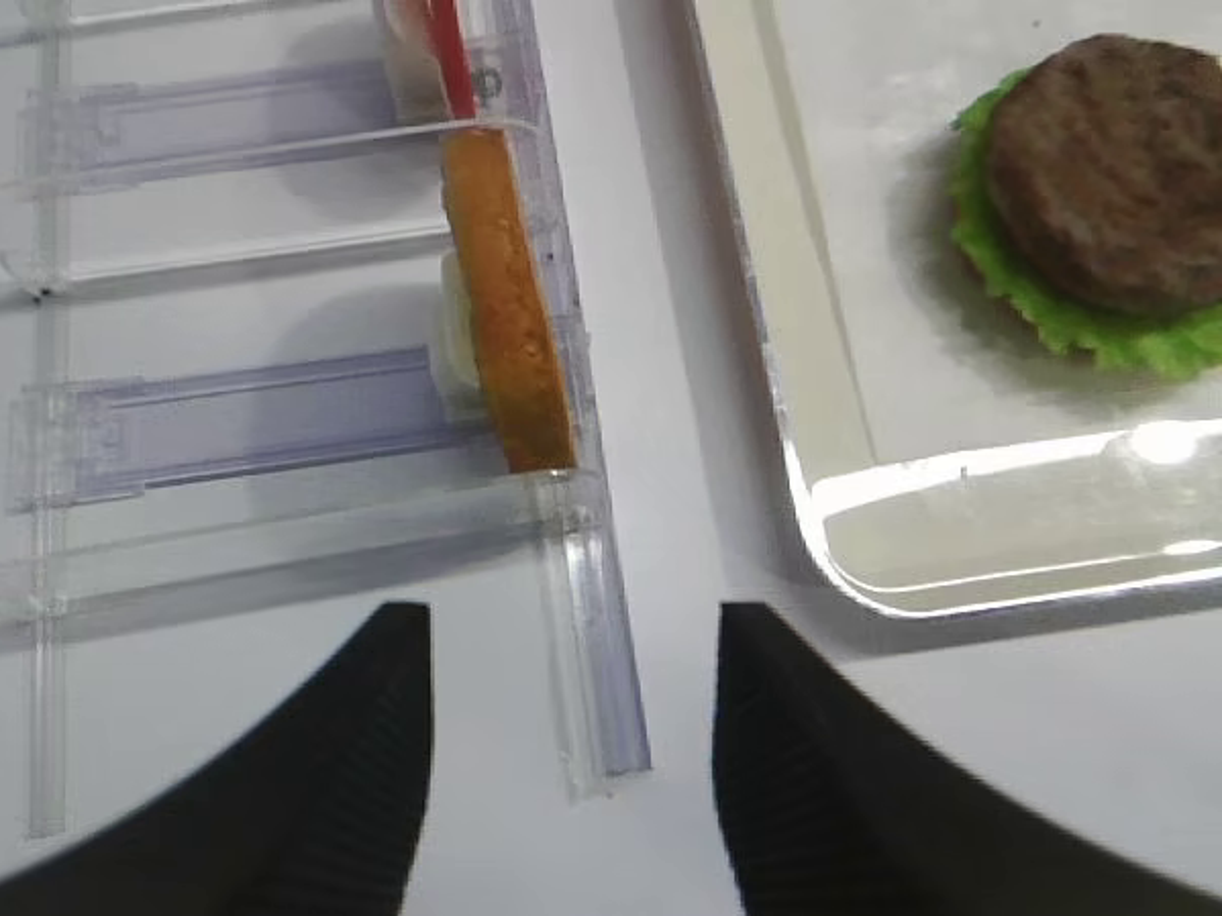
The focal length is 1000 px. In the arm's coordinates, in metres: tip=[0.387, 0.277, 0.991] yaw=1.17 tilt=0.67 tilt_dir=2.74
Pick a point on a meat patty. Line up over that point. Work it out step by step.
Meat patty: at (1106, 141)
Spot straight below the gripper: (567, 718)
Gap right in the picture ≈ 0.162 m
Gap up in the picture ≈ 0.165 m
Picture right, in the arm's axes = (cos(yaw), sin(yaw)) = (cos(1.17), sin(1.17)) = (0.390, 0.921)
Picture up, in the arm's axes = (-sin(yaw), cos(yaw)) = (-0.921, 0.390)
Move = gap right · picture right + gap up · picture up = 0.162 · (0.390, 0.921) + 0.165 · (-0.921, 0.390) = (-0.089, 0.214) m
Target = tip + move = (0.387, 0.277) + (-0.089, 0.214) = (0.298, 0.491) m
Length of the move = √((-0.089)² + 0.214²) = 0.232 m
Already lined up (within 0.02 m)? 0.232 ≥ 0.02, so no
